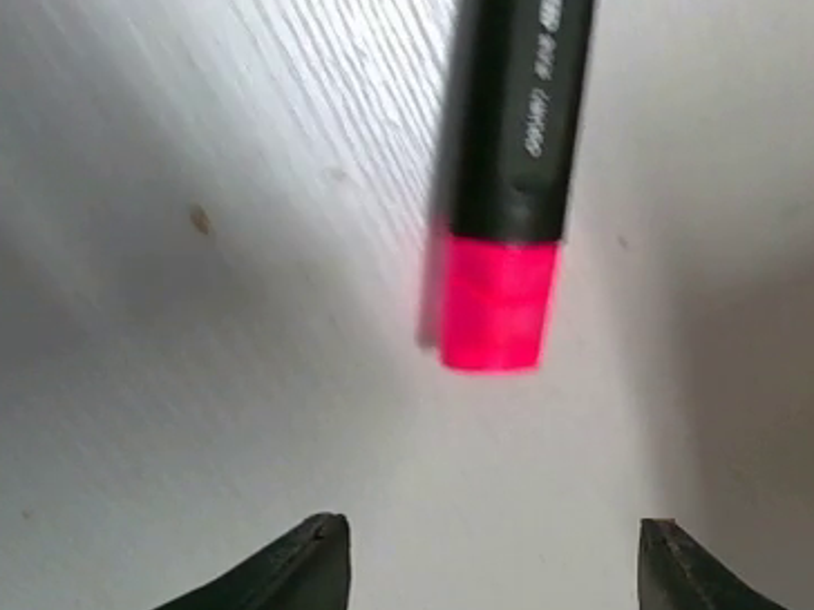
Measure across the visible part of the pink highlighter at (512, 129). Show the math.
Real size ≈ 3.0 cm
Edges: (440, 120), (576, 138)
Size in the image = sqrt((576 - 440)^2 + (138 - 120)^2) = 137 px
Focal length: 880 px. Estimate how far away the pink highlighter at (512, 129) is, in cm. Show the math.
Distance from the camera = focal length * real size / size in the image = 880 * 3.0 / 137 = 19.3 cm
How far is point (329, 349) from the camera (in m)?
0.208
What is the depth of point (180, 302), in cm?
18.9
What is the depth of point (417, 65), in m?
0.184
